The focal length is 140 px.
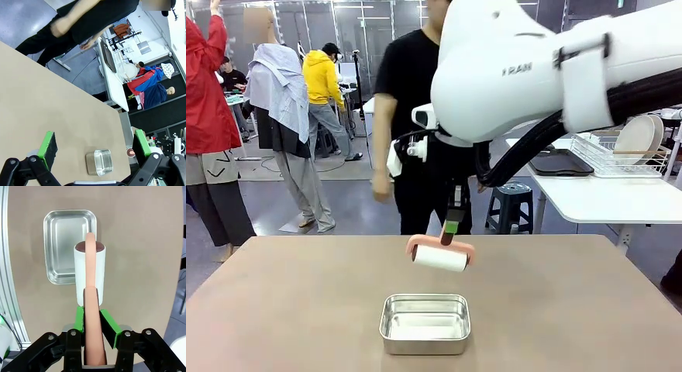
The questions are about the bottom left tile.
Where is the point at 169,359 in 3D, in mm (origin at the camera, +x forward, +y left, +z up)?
(72, -50, -53)

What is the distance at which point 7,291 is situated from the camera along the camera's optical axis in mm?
524

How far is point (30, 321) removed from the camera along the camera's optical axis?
43.1 cm

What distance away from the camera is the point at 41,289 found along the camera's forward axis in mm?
405

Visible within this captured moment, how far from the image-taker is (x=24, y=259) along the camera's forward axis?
36.7 centimetres

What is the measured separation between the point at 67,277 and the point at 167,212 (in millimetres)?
399

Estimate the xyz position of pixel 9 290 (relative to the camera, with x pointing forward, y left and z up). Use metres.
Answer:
(0.526, 0.356, -0.049)

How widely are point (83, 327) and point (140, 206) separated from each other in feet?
1.336

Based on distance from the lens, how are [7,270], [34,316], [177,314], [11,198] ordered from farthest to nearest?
[177,314] → [7,270] → [34,316] → [11,198]

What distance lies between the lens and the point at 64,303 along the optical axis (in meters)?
0.434

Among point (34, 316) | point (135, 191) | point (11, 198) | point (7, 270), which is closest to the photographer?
point (11, 198)

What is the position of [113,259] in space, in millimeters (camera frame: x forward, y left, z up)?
(421, -61, 58)

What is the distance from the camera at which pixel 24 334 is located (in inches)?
23.78

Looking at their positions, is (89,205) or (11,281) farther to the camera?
(11,281)

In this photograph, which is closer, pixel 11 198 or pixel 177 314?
pixel 11 198

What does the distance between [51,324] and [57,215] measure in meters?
0.341

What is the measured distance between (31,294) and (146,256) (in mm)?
391

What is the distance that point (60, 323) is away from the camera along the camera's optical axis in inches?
17.83

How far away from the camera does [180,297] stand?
163.6cm

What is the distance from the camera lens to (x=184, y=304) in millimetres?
1657

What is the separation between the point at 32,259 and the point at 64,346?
0.332 m

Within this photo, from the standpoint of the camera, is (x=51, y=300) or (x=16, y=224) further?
(x=51, y=300)

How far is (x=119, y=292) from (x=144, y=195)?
335 mm
